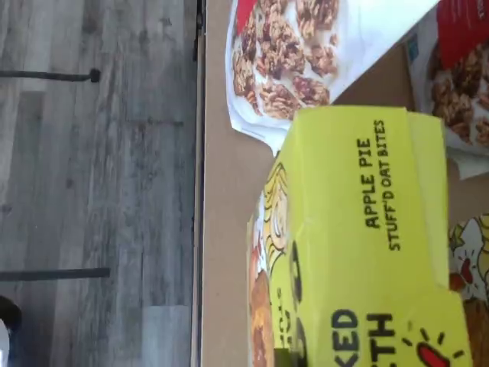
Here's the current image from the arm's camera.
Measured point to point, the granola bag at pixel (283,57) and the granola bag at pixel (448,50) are 12 cm apart.
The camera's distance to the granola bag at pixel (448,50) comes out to 29 cm.
